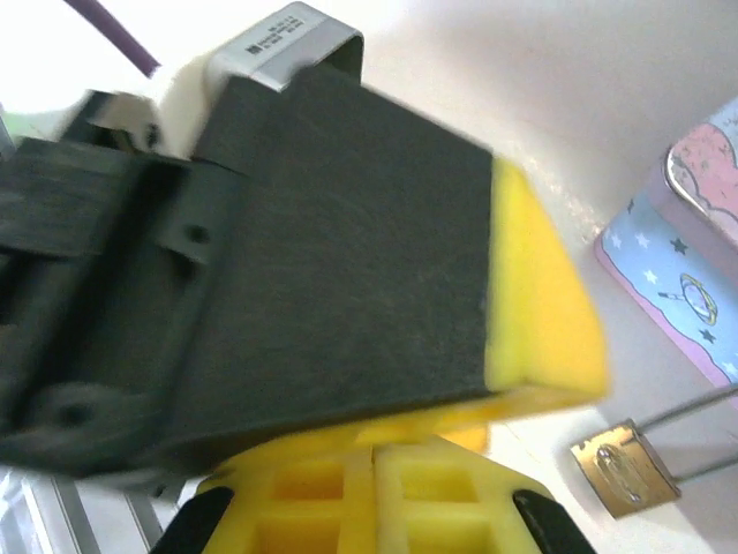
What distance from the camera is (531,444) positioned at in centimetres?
19.3

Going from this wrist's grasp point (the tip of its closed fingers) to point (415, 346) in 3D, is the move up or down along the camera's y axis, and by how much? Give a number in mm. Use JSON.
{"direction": "up", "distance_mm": 26}

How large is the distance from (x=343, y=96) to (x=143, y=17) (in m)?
0.31

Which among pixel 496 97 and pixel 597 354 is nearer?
pixel 597 354

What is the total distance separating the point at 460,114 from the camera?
0.799ft

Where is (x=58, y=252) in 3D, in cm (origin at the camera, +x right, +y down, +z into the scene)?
(-4.0, -0.3, 5.8)

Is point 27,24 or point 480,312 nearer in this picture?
point 480,312

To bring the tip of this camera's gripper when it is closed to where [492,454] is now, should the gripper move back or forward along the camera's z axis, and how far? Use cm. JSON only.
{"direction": "forward", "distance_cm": 10.0}

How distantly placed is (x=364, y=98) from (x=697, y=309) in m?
0.17

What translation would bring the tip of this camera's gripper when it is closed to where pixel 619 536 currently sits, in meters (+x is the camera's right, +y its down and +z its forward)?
(0.100, 0.070, 0.085)

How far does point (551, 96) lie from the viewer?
0.783 ft

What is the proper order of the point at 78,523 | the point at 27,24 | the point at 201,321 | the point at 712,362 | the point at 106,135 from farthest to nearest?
the point at 27,24 → the point at 78,523 → the point at 712,362 → the point at 106,135 → the point at 201,321

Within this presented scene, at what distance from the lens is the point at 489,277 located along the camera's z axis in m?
0.06

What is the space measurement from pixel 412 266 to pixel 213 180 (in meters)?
0.03

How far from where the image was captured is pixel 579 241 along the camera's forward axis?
215mm

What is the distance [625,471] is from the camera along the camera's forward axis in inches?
6.67

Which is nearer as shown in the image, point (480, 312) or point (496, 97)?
point (480, 312)

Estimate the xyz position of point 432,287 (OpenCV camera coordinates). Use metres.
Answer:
(0.008, 0.001, 0.053)

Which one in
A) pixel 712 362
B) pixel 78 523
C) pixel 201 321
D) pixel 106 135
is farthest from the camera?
pixel 78 523

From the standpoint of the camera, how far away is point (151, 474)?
0.176ft

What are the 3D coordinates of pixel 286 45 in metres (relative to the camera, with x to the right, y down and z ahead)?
(-0.022, -0.064, 0.124)

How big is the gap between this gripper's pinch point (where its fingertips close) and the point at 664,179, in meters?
0.12

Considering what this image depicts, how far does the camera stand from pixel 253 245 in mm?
53

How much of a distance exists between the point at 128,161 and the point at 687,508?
225mm

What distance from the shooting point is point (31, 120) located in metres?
0.29

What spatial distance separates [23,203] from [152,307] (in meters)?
0.02

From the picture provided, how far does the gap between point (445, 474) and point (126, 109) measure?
0.08m
